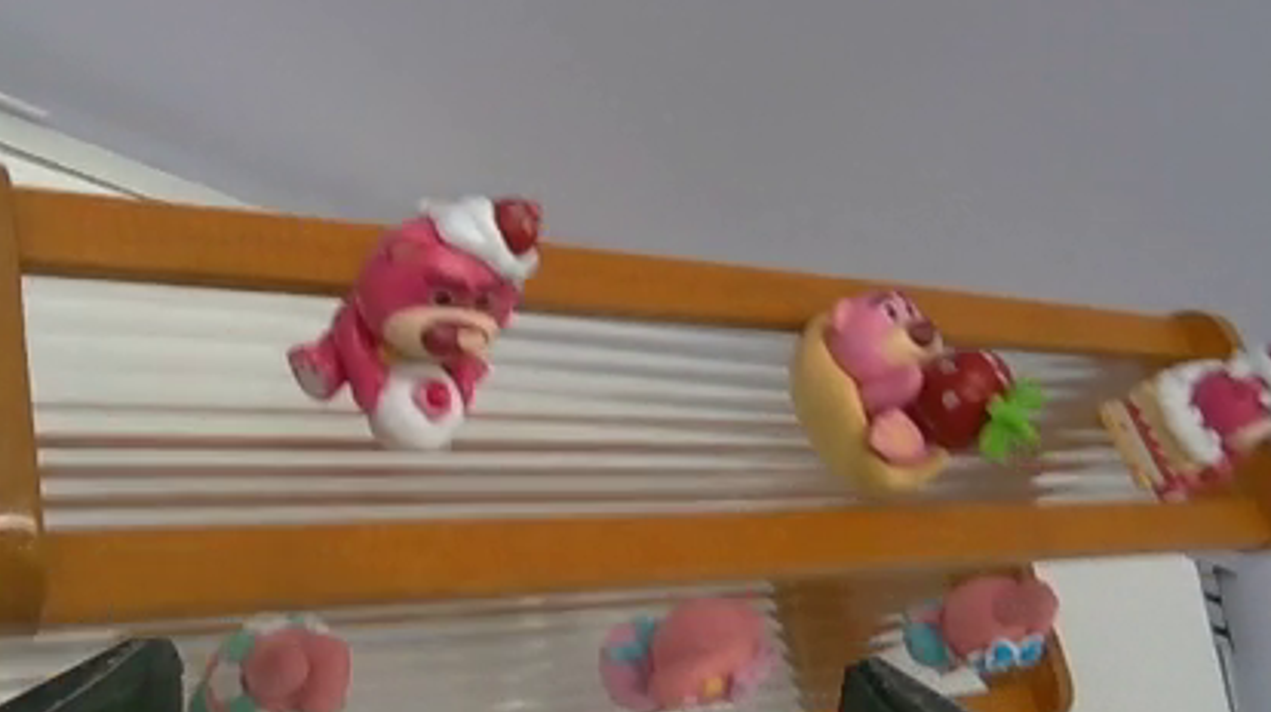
<question>Counting objects from the left edge of the photo, would the top tier be counted before the pink toy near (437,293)?</question>
<answer>yes</answer>
<question>Suppose the red-and-white cap near (492,231) is dragged straight away from the top tier. Which way does it move in the camera's view, left or right?</question>
<answer>right</answer>
<question>If the gripper ignored the item closer to the image's bottom edge, which of the top tier or the pink toy would it pick?</question>
<answer>the pink toy</answer>
<question>Trimming the image upward from its lower edge, which of the top tier or the red-and-white cap near (492,231) is the first to be trimmed off?</question>
<answer>the top tier</answer>
